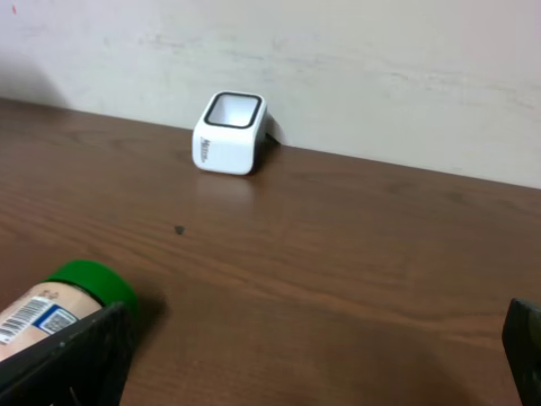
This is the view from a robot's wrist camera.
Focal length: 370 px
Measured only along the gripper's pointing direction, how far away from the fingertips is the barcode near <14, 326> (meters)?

0.081 m.

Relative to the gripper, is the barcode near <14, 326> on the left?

Yes.

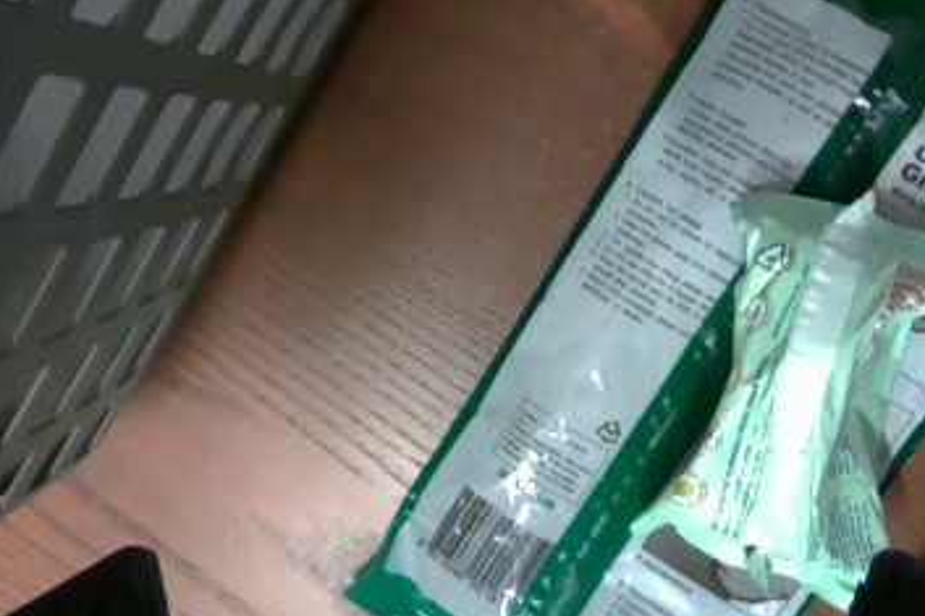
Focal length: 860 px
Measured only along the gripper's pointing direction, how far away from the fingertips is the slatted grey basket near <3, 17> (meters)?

0.049 m.

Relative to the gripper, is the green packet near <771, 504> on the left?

No.

